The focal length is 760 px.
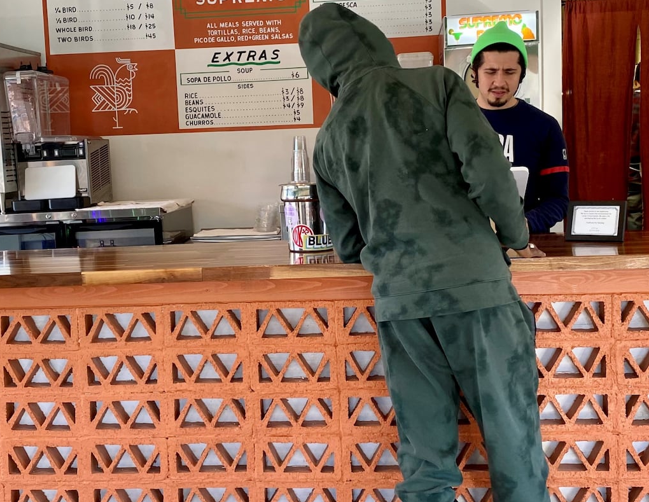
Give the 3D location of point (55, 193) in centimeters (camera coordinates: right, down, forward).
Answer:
(-165, -36, 460)

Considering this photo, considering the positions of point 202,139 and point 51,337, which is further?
point 202,139

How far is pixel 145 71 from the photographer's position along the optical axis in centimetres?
514

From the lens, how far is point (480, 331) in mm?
1850

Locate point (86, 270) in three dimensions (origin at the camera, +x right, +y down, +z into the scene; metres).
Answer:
(-0.70, 0.06, 2.22)

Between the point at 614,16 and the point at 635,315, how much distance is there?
3.53 m

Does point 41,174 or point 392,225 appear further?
point 41,174

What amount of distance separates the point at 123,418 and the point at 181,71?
3367mm

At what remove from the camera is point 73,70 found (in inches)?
202

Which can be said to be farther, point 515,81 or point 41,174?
point 41,174

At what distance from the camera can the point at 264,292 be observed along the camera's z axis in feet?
7.11

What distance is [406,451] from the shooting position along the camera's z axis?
78.9 inches

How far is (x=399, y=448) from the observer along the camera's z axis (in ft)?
6.66

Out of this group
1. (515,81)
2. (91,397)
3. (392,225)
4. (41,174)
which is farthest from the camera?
(41,174)

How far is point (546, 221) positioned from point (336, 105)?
1.16 meters

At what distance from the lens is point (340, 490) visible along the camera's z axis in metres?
2.24

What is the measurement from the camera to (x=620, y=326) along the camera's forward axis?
2.15 m

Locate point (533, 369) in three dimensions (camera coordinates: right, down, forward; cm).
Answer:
(53, 30, 196)

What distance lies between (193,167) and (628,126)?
2.96 metres

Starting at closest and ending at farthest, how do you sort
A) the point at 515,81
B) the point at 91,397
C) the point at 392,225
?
the point at 392,225 → the point at 91,397 → the point at 515,81

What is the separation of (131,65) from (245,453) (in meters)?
3.58

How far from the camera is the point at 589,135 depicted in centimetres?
520

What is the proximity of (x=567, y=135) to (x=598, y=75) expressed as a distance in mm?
453
